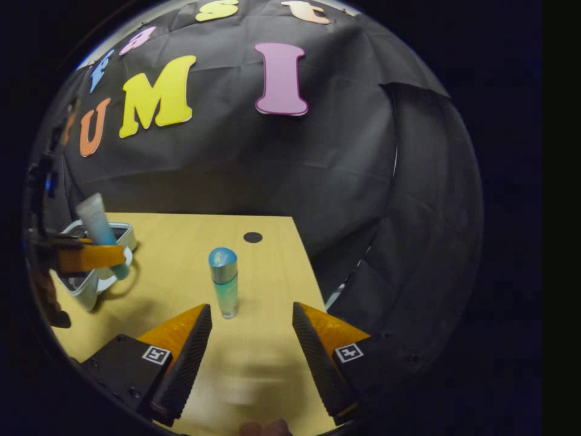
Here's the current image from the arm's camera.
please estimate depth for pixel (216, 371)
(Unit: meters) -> ~0.20 meters
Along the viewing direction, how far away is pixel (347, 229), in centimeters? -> ~82 centimeters
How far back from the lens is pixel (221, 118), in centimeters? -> ~55 centimeters
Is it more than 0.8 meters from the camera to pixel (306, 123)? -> No
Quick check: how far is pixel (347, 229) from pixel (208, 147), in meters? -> ~0.64 meters
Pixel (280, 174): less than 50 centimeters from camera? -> No
